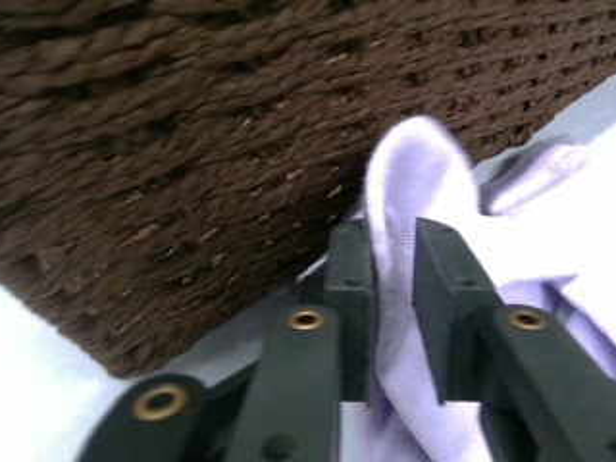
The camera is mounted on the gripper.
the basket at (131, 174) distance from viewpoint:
0.09 m
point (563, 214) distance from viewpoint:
0.15 m
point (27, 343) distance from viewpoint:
0.15 m
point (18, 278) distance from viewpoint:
0.09 m
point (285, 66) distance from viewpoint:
0.09 m
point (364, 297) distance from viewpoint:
0.08 m
